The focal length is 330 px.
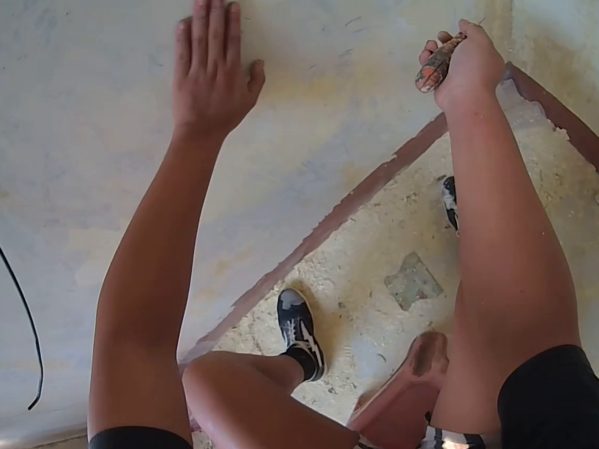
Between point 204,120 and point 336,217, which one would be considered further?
point 336,217

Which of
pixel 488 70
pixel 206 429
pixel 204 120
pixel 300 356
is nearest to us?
pixel 488 70

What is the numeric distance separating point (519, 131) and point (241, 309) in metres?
0.878

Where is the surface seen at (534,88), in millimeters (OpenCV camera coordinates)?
(555, -358, 592)

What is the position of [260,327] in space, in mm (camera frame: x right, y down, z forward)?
(-118, 294, 904)

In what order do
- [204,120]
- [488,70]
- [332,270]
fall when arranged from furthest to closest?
[332,270] → [204,120] → [488,70]

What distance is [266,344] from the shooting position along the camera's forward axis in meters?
0.891

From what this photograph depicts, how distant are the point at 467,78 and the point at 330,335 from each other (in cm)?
70.6

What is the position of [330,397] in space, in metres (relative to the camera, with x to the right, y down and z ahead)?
(0.072, 0.456, 0.771)

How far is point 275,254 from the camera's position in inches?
29.64

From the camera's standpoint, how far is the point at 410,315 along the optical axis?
0.722m

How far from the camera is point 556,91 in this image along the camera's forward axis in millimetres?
522

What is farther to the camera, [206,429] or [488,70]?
[206,429]

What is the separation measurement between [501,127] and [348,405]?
0.758 meters

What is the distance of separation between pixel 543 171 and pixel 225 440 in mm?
866

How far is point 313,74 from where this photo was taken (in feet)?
1.345

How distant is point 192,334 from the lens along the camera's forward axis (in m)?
0.792

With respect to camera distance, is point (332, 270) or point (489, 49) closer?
point (489, 49)

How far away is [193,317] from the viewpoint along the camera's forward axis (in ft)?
2.398

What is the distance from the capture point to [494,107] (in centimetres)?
22.9

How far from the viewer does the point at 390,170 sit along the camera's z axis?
756mm

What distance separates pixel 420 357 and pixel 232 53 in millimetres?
590

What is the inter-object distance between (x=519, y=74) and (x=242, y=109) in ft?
2.305
